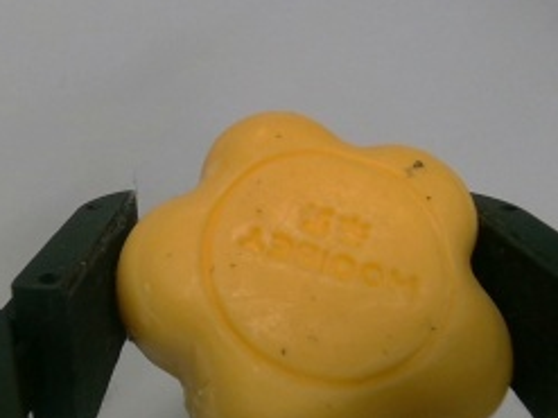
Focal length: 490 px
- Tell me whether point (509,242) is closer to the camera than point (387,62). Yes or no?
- yes
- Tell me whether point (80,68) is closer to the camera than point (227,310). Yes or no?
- no
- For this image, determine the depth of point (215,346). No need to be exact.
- approximately 66 mm
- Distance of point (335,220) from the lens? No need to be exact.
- approximately 71 mm
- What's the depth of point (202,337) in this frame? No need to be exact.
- approximately 68 mm
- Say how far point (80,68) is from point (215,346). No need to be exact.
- approximately 199 mm
